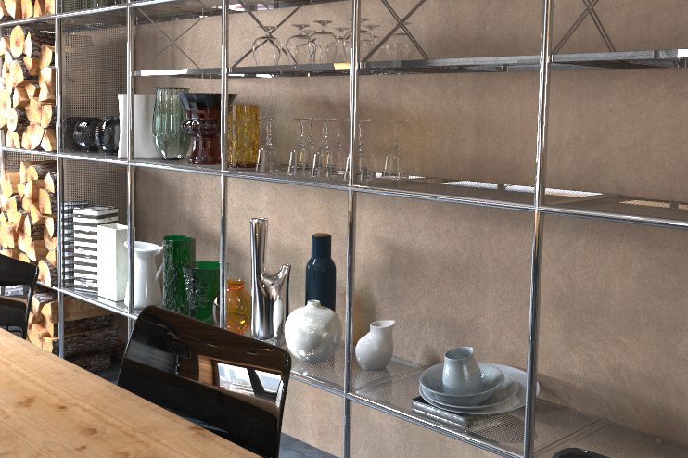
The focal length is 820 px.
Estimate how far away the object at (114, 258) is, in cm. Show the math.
Edges: (113, 223), (112, 301)
Physical span ~ 31.5 cm
Span in the image = sqrt((113 - 112)**2 + (301 - 223)**2) = 78 px
Distance = focal length * physical span / span in the image = 820 * 31.5 / 78 = 331.2 cm
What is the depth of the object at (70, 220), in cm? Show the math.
Edges: (45, 232), (117, 208)
Physical span ~ 33.2 cm
Span in the image = sqrt((117 - 45)**2 + (232 - 208)**2) = 76 px
Distance = focal length * physical span / span in the image = 820 * 33.2 / 76 = 358.2 cm
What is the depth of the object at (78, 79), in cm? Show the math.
Edges: (42, 78), (113, 70)
Physical span ~ 30.8 cm
Span in the image = sqrt((113 - 42)**2 + (78 - 70)**2) = 71 px
Distance = focal length * physical span / span in the image = 820 * 30.8 / 71 = 355.7 cm
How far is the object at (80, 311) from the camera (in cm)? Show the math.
Edges: (45, 322), (111, 311)
Physical span ~ 29.8 cm
Span in the image = sqrt((111 - 45)**2 + (322 - 311)**2) = 67 px
Distance = focal length * physical span / span in the image = 820 * 29.8 / 67 = 364.7 cm
